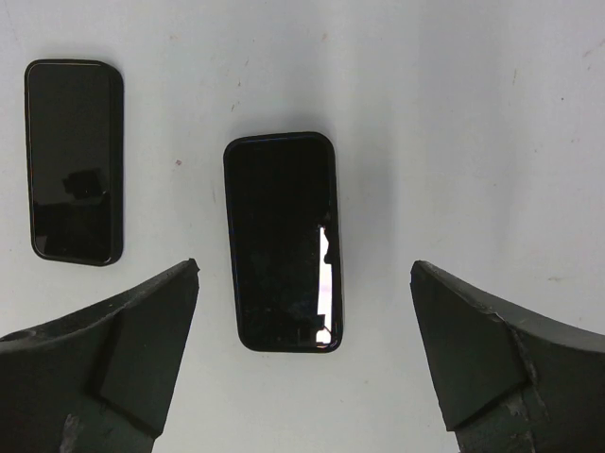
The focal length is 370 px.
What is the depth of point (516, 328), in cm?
8.0
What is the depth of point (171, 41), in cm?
26.0
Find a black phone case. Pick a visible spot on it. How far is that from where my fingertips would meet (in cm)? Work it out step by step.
Where the fingertips would meet: at (303, 270), depth: about 14.9 cm
Black phone case: at (116, 82), depth: about 26.6 cm
Forward = object depth - fingertip depth = 26.6 - 14.9 = 11.7 cm
Right of the fingertips: about -13.7 cm
Down from the fingertips: about -12.4 cm
Distance = sqrt(forward^2 + right^2 + down^2) = sqrt(11.7^2 + (-13.7)^2 + (-12.4)^2) = 21.9 cm
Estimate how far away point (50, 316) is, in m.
0.313
